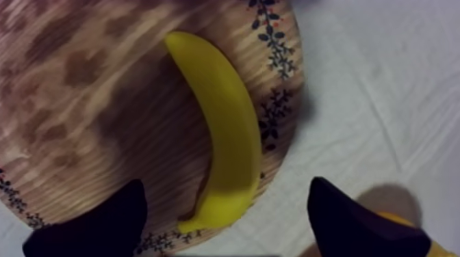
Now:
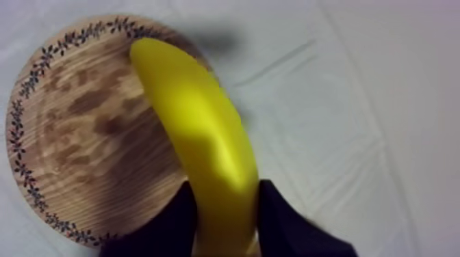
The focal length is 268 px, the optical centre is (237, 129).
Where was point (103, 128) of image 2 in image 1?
[78, 75]
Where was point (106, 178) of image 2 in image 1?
[96, 155]
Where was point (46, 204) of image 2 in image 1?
[23, 202]
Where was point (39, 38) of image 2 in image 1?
out of view
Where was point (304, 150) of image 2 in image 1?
[405, 88]
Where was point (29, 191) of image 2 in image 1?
[0, 186]
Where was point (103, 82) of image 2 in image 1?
[72, 2]
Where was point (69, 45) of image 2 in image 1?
out of view
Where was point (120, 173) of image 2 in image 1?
[116, 146]
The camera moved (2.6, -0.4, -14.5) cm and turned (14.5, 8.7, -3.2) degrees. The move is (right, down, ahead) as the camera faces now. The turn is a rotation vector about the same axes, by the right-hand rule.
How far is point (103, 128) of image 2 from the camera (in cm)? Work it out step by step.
Match in image 1: (78, 75)
Lens distortion: too large to triangulate
Depth ≈ 29.8 cm
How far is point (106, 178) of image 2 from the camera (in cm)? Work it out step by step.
Match in image 1: (96, 155)
Lens distortion: too large to triangulate
Depth ≈ 30.1 cm
